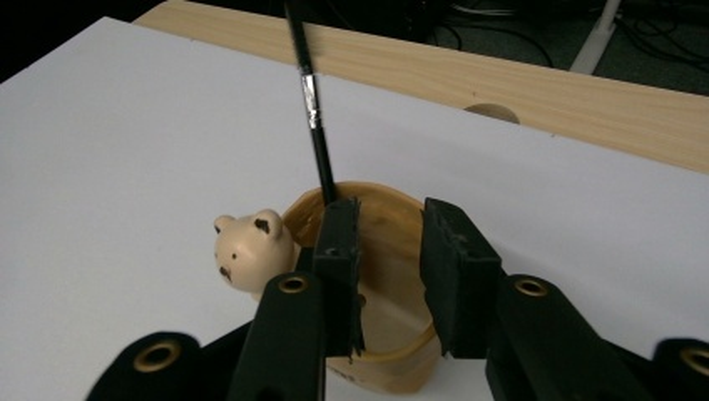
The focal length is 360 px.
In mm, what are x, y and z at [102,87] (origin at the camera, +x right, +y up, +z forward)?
(-279, 127, 402)

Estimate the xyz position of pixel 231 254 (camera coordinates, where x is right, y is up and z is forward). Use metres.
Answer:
(-0.038, -0.017, 0.114)

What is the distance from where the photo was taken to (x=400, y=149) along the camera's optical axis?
25.8cm

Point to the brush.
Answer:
[310,107]

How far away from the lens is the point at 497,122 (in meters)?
0.255

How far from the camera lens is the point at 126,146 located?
328 millimetres

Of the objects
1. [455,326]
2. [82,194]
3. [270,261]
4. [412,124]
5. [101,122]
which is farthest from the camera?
[101,122]

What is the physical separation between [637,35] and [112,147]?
157.7cm

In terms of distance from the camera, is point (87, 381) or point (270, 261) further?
point (87, 381)

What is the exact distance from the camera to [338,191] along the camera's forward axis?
149 mm

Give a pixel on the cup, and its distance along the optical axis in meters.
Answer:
[380, 251], 0.175 meters

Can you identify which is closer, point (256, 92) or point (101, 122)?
point (256, 92)

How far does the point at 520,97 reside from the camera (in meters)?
0.293

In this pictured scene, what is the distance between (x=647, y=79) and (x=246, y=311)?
4.593 feet

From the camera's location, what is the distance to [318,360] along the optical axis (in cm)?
5.3

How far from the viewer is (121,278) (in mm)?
243

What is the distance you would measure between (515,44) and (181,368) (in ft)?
5.138

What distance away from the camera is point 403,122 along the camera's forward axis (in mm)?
274

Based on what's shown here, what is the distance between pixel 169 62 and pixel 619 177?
432 mm
